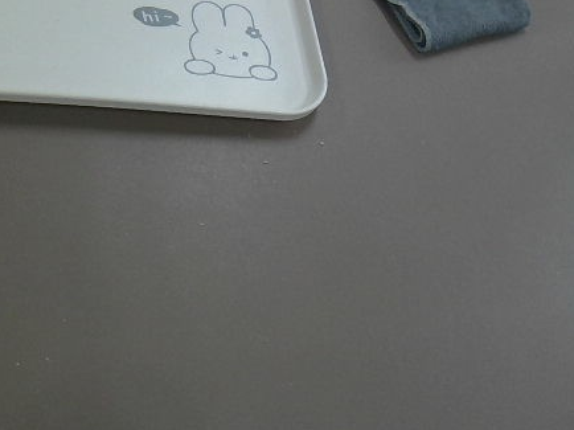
The estimated depth of the point at (333, 285) from the camera is 34.0 cm.
The depth of the point at (113, 32) is 37.7 cm.
The camera sees the point at (556, 179) at a depth of 44.1 cm.
The point at (113, 32) and the point at (360, 54) sit about 16.8 cm from each other.
From the viewpoint of this photo, the point at (524, 213) is 41.4 cm away.
A string stretched from the point at (556, 179) to the point at (344, 86) would measure 16.4 cm.
The point at (466, 60) lies at roughly 47.4 cm from the camera.
